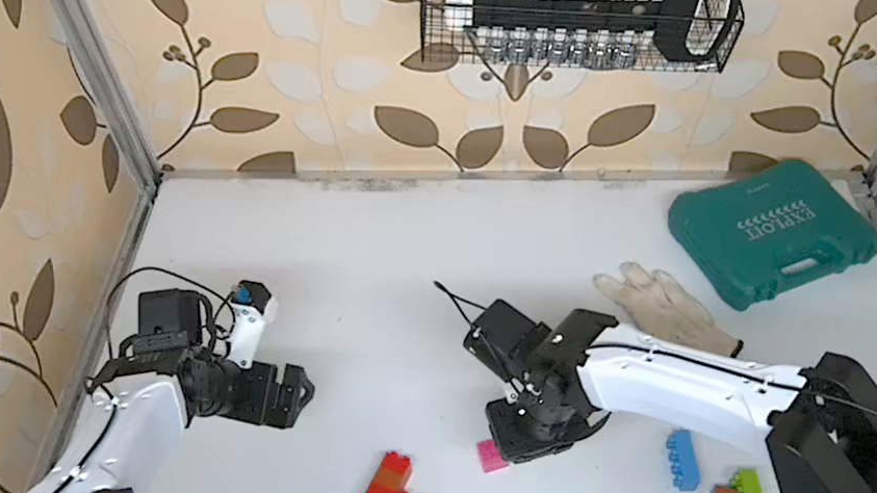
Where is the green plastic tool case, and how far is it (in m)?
(755, 231), 1.090 m
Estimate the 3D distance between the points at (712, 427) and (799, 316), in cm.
57.4
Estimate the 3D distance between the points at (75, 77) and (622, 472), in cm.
90.4
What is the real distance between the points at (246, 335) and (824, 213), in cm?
82.8
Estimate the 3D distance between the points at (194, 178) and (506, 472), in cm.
70.0
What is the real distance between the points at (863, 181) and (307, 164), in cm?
90.5
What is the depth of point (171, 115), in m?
1.184
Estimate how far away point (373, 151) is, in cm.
122.4
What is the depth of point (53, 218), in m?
1.020
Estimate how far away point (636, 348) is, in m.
0.620
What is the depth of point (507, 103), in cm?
115.2
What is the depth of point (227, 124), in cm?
118.8
